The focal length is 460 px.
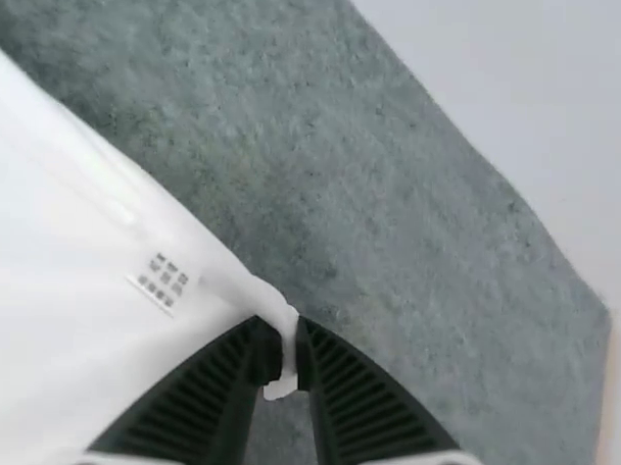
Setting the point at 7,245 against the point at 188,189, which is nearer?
the point at 7,245

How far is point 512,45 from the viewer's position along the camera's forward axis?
0.271m

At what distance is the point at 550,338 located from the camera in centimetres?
36.3

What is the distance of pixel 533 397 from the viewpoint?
1.105 ft

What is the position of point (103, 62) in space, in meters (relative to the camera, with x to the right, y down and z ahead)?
(-0.078, -0.064, 0.175)

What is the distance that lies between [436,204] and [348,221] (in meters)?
0.079

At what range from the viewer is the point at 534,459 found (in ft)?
1.070

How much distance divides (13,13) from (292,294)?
0.152 m

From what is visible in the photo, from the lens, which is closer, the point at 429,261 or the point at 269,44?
the point at 269,44

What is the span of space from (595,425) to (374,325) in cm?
26.9

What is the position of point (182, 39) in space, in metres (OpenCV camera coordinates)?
(-0.054, -0.082, 0.197)

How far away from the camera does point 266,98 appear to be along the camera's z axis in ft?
0.725

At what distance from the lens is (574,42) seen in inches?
10.03

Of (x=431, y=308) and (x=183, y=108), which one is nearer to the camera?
(x=183, y=108)

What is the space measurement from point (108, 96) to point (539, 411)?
34.7 centimetres

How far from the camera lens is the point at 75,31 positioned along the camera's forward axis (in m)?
0.170

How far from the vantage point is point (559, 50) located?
0.858 ft
